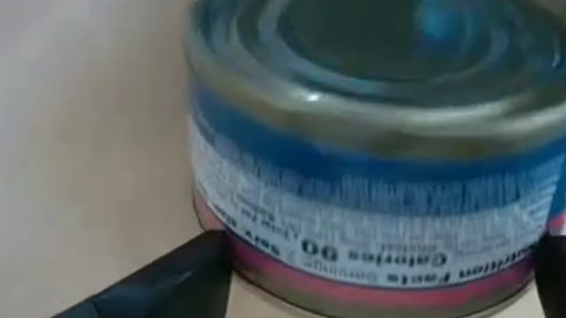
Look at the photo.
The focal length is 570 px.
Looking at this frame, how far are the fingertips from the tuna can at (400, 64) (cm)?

3.8 centimeters

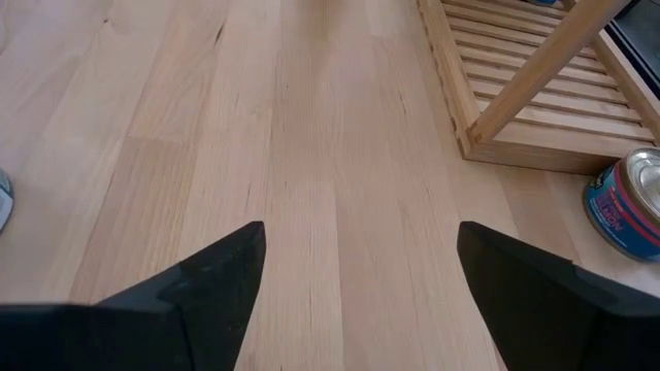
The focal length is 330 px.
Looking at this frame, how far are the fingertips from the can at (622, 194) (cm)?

24.6 centimeters

